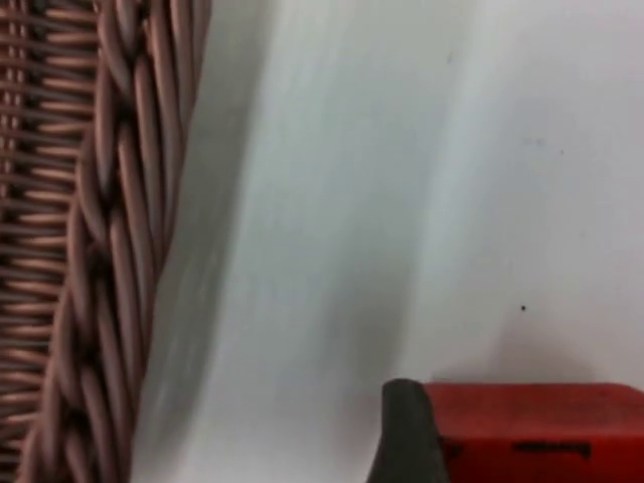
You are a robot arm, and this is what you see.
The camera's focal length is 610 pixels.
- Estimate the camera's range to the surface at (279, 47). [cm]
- Around 16.1 centimetres
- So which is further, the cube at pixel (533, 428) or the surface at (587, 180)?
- The surface at (587, 180)
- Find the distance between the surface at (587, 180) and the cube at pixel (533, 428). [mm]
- Around 69 millimetres
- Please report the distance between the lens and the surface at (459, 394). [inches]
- Around 5.4 inches
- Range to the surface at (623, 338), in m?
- Around 0.149 metres
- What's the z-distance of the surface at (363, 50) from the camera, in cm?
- Around 15.9 centimetres
